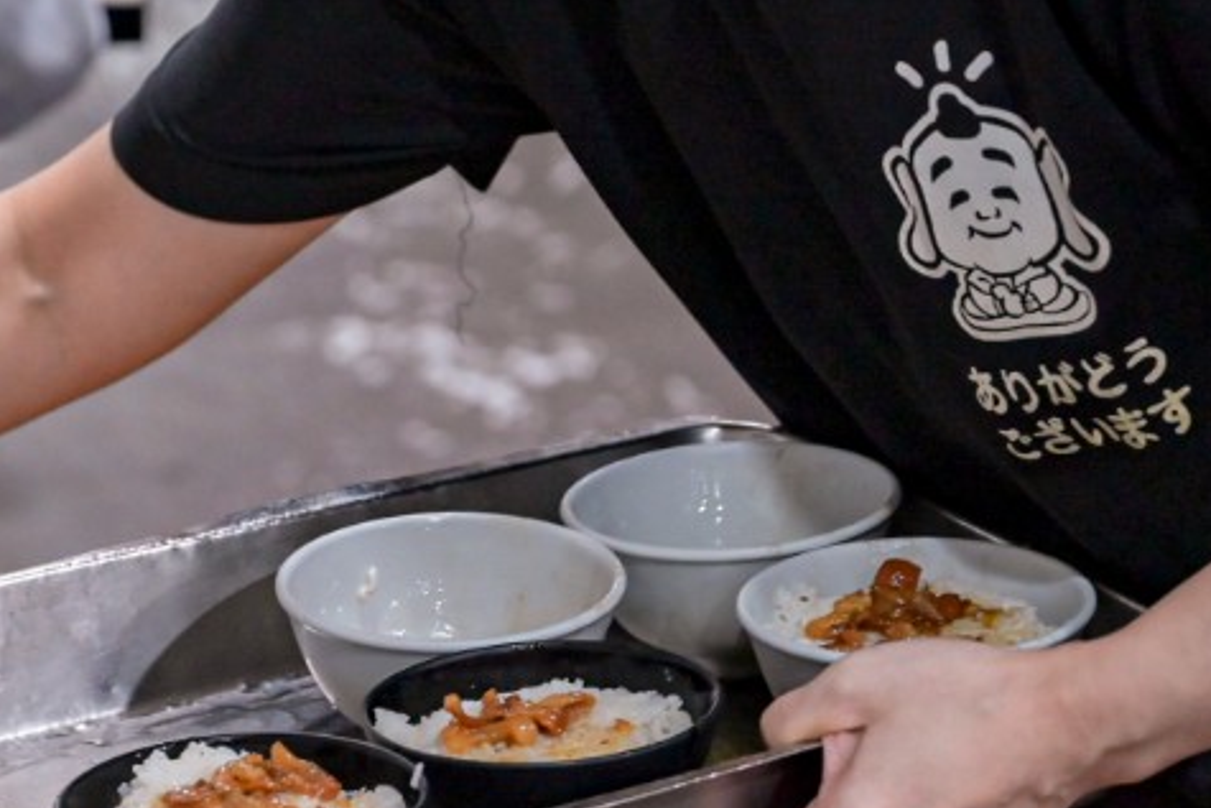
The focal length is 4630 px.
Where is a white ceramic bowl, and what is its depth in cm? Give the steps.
Position in the image: (439, 592)
Opposite edges: (289, 615), (620, 564)
Apparent span = √((620 − 289)² + (615 − 564)²) = 335 px
Actual span ≈ 11.1 cm
Distance = focal length × actual span ÷ apparent span = 4630 × 11.1 ÷ 335 = 153.4 cm
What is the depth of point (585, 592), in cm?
151.8
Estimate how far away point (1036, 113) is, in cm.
134.0
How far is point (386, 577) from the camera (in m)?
1.552
